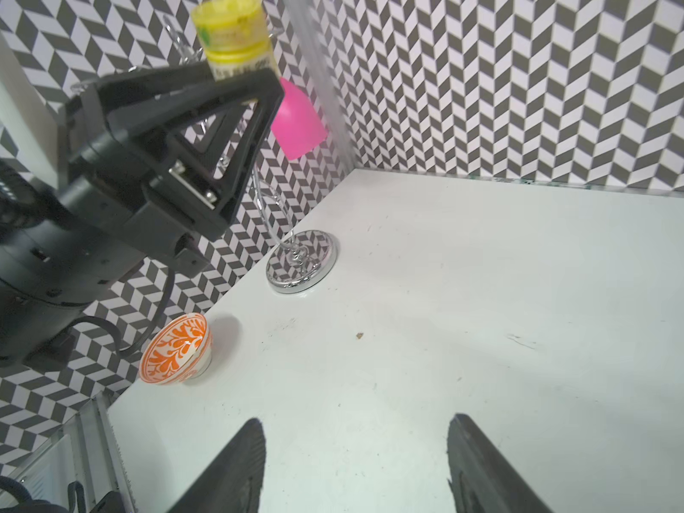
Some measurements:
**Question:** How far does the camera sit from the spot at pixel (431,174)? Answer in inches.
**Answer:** It's 25.5 in away.

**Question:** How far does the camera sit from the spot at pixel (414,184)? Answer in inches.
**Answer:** It's 25.4 in away.

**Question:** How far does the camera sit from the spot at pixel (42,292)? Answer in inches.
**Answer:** It's 5.2 in away.

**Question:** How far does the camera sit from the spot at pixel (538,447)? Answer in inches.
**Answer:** It's 10.3 in away.

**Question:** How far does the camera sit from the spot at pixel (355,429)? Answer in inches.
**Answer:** It's 12.8 in away.

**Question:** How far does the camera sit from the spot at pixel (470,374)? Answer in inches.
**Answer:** It's 12.8 in away.

